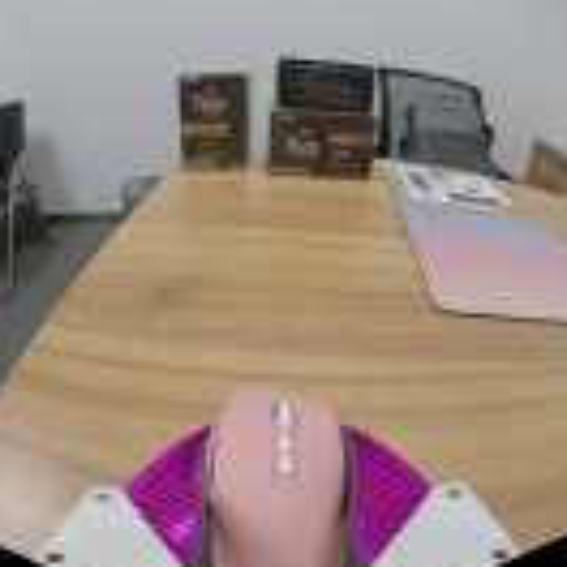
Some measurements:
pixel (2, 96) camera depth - 148.6cm
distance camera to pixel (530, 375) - 23.9cm
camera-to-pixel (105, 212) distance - 192.2cm
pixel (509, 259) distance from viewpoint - 37.0cm
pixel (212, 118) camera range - 48.8cm
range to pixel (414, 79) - 117.5cm
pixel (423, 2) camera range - 121.9cm
